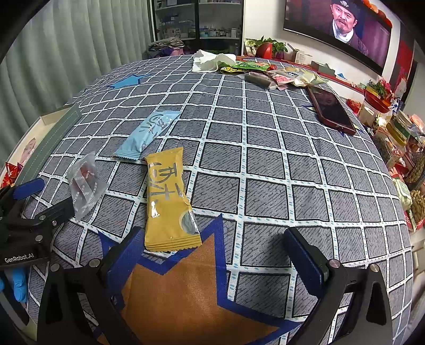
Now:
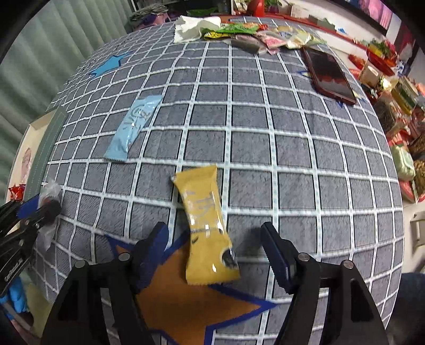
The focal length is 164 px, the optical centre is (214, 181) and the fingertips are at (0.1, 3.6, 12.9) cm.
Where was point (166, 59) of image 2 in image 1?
[185, 83]
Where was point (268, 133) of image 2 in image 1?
[281, 152]
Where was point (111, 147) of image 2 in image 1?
[124, 147]
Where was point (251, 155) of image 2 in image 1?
[266, 169]
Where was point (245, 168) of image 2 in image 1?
[261, 179]
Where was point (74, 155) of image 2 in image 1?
[81, 151]
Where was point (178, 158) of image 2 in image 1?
[194, 165]
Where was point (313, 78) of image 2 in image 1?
[317, 111]
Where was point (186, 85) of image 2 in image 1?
[204, 106]
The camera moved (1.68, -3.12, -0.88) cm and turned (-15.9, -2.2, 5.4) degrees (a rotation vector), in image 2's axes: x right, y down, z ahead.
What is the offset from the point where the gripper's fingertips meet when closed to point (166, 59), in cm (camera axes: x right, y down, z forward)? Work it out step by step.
Same point in image 1: (185, 83)
Lens distortion: too large to triangulate
Depth ≈ 21.1 cm
Right of the camera ≈ -8.0 cm
Down from the camera ≈ -20.6 cm
From the fingertips = (right, down, depth) − fingertips = (-8.0, -20.6, 21.1) − (0.1, 3.6, 12.9) = (-8.1, -24.2, 8.2) cm
Would the fingertips close on that exact spot? no
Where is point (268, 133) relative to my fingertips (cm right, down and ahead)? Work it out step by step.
Same point in image 1: (281, 152)
Lens distortion: small
With the camera's turn undone = (281, 152) rotated by (15.9, 2.2, -5.4) degrees = (290, 93)
Parallax in y = 93 − 133 = -40 px
Pixels from centre = 93 − 181 = -88 px
Depth = (focal length × move down − pixels from centre × move ahead) ÷ parallax = (164 × (-3.12) − (-88) × (-0.88)) ÷ (-40) = (-511.68 − 77.44) ÷ (-40) = -589.12 ÷ (-40) = 14.7 cm
Right of the camera ≈ 5.2 cm
Down from the camera ≈ -4.6 cm
From the fingertips = (right, down, depth) − fingertips = (5.2, -4.6, 14.7) − (0.1, 3.6, 12.9) = (5.1, -8.2, 1.8) cm
Would the fingertips close on that exact spot? no
